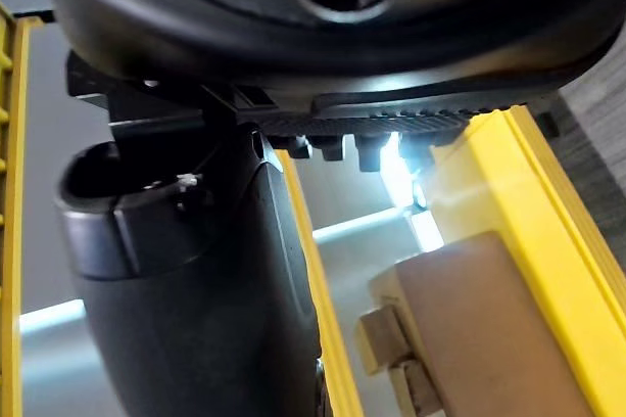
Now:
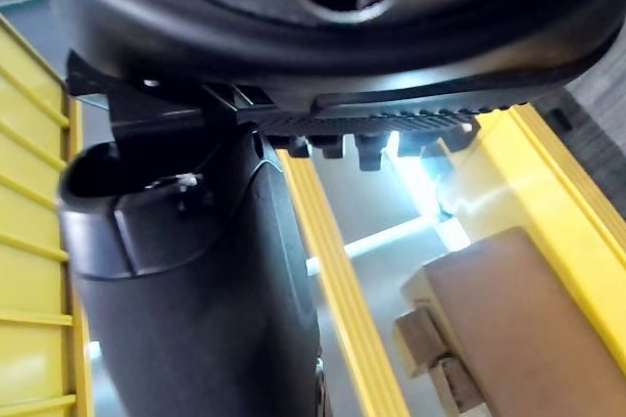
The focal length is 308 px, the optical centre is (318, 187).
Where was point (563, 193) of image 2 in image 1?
[545, 202]
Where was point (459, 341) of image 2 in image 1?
[423, 345]
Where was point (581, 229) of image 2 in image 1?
[559, 240]
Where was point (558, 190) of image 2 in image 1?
[540, 198]
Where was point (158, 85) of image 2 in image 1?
on the gripper
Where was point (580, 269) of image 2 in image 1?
[551, 280]
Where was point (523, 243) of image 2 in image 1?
[497, 249]
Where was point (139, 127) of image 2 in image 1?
on the gripper
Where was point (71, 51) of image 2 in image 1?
on the gripper
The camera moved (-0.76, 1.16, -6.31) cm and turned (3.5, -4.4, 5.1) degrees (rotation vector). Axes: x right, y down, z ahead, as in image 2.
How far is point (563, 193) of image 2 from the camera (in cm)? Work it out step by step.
Same point in image 1: (545, 202)
Lens distortion: small
With the camera's turn undone = (545, 202) rotated by (-3.5, 4.4, -5.1) degrees = (586, 200)
Disparity in x = 586 − 563 = 23 px
Pixels from centre = 586 − 318 = 268 px
Depth = (focal length × move right − pixels from centre × move ahead) / disparity = (308 × (-0.76) − 268 × (-6.31)) / 23 = (-234.08 − (-1691.08)) / 23 = 1457 / 23 = 63.3 cm
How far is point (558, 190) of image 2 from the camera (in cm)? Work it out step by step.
Same point in image 1: (540, 198)
Lens distortion: small
With the camera's turn undone = (540, 198) rotated by (-3.5, 4.4, -5.1) degrees = (580, 196)
Disparity in x = 580 − 558 = 22 px
Pixels from centre = 580 − 318 = 262 px
Depth = (focal length × move right − pixels from centre × move ahead) / disparity = (308 × (-0.76) − 262 × (-6.31)) / 22 = (-234.08 − (-1653.22)) / 22 = 1419.14 / 22 = 64.5 cm
